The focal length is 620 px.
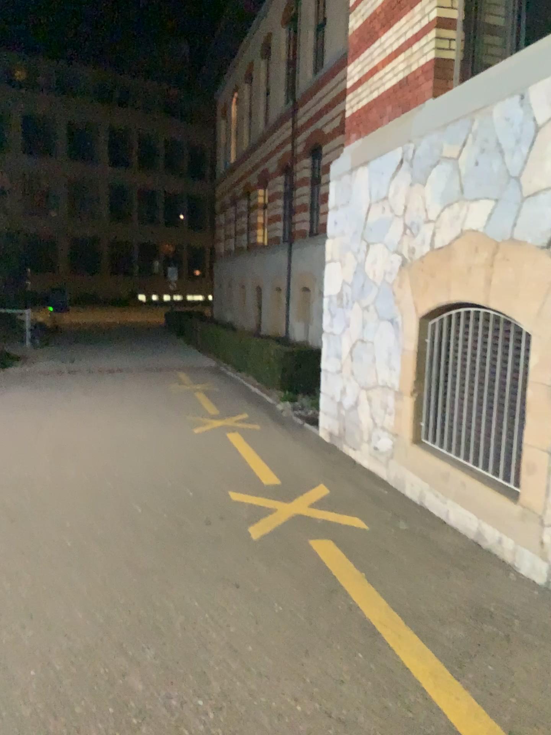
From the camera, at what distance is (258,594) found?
3.21 m

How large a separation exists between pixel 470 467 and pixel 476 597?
1110mm

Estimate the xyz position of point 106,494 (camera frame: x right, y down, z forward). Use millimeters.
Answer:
(-1315, 1050, 4809)

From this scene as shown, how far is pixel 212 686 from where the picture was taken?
8.01 feet

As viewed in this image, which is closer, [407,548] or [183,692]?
[183,692]

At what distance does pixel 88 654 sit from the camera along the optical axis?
8.73 ft

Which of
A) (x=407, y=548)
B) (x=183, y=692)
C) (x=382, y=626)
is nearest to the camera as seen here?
(x=183, y=692)

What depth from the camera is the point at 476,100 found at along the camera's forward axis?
3840 mm

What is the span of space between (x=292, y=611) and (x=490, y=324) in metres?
2.15

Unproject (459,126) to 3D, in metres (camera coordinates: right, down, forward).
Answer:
(1.22, -1.54, 4.06)

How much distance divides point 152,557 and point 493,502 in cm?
208

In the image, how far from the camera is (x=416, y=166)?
4609 millimetres

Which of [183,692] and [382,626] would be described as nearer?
[183,692]

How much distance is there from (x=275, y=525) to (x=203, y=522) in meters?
0.50

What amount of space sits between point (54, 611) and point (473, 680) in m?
1.97

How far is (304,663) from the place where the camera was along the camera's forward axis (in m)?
2.59

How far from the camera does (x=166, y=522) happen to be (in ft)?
13.9

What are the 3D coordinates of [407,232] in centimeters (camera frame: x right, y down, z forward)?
(103, -98, 475)

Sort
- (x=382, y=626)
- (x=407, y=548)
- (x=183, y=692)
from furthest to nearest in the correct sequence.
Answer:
(x=407, y=548) → (x=382, y=626) → (x=183, y=692)

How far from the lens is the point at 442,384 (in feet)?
14.5

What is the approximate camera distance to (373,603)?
10.2 ft

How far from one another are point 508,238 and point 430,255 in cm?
94
